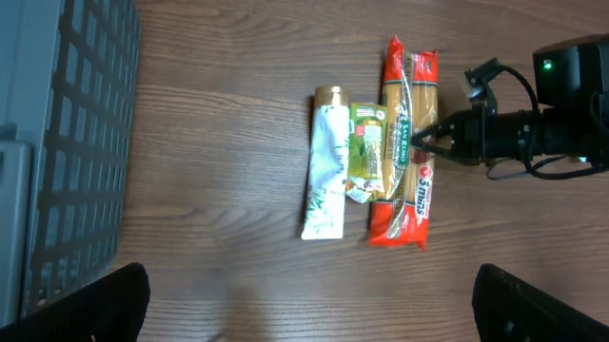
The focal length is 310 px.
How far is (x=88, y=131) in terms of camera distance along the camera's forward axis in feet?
0.799

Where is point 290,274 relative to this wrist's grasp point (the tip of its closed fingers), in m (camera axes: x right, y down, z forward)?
(-0.021, 0.111, 0.342)

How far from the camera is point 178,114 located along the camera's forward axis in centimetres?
42.0

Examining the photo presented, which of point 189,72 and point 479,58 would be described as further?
point 479,58

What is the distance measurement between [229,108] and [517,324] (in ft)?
1.365

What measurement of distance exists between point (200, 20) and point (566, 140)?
484mm

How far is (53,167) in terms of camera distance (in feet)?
0.618

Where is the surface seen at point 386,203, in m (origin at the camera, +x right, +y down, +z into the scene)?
(0.115, 0.045, 0.442)

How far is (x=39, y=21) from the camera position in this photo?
16.9 cm

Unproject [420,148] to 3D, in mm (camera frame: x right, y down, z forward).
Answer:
(165, -34, 448)

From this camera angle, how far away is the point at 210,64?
1.424 ft

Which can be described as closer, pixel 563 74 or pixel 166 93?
pixel 563 74

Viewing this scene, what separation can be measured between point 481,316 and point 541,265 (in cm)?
58.4

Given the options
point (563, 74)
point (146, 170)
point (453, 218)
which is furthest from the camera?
point (453, 218)

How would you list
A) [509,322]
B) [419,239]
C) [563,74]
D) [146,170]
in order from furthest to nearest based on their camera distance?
[419,239] → [146,170] → [563,74] → [509,322]

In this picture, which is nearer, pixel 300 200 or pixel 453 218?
pixel 300 200

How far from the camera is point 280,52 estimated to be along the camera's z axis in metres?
0.457

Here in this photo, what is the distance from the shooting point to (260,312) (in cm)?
42.5

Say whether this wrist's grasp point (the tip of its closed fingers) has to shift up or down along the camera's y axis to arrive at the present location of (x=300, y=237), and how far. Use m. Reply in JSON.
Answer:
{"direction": "down", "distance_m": 0.061}

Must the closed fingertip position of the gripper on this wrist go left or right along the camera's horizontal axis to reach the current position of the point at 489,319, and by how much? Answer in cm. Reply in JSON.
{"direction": "right", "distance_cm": 4.9}

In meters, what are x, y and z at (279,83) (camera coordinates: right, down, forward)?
(-0.039, -0.131, 0.453)

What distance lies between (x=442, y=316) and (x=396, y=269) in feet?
0.361

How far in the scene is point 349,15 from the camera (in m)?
0.485

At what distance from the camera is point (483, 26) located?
53.9cm

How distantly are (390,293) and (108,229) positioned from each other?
38.6 cm

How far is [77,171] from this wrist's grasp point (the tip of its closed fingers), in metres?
0.216

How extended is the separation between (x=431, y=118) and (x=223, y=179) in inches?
12.56
